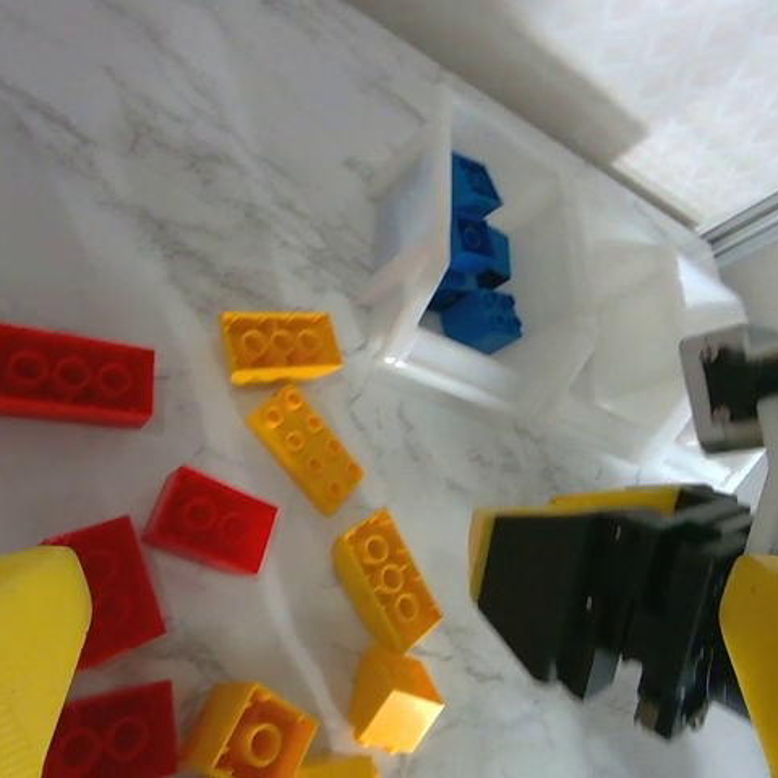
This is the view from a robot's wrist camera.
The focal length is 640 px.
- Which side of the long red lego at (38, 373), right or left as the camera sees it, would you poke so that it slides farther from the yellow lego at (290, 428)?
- right
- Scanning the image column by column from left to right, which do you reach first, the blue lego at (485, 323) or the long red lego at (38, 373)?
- the long red lego
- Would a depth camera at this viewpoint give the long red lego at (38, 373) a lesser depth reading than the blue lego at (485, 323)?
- yes
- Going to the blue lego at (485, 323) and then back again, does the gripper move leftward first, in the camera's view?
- no
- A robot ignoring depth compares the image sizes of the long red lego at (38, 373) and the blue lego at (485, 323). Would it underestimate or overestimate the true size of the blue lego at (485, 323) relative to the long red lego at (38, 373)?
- underestimate
